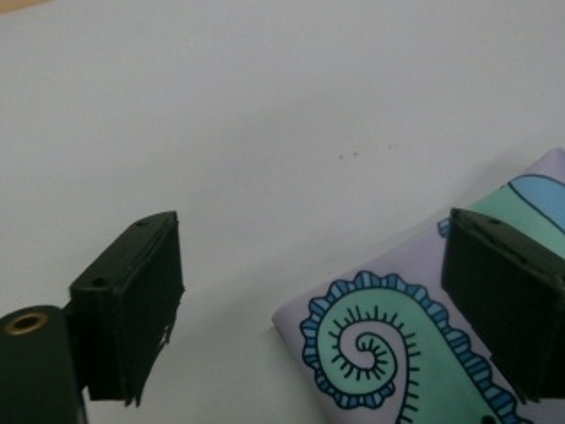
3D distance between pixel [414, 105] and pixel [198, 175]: 10.0 cm.
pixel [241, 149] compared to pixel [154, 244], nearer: Pixel [154, 244].
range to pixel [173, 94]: 17.8 cm.
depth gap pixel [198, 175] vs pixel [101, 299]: 9.1 cm.
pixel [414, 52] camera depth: 19.2 cm.
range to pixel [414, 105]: 17.3 cm.
